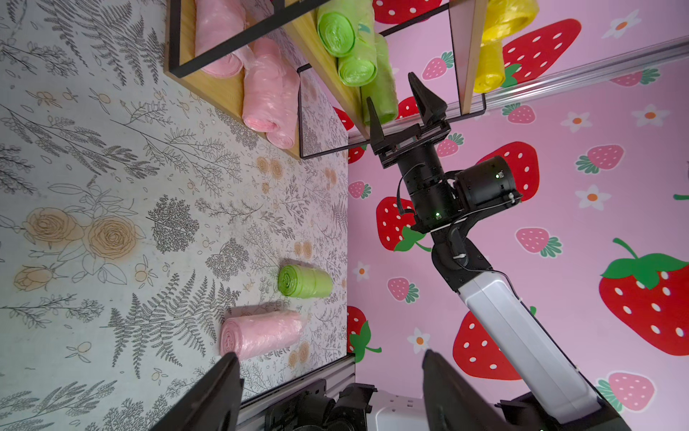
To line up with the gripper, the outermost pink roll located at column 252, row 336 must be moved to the right in this image.
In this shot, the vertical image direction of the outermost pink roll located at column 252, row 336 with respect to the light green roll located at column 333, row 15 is down.
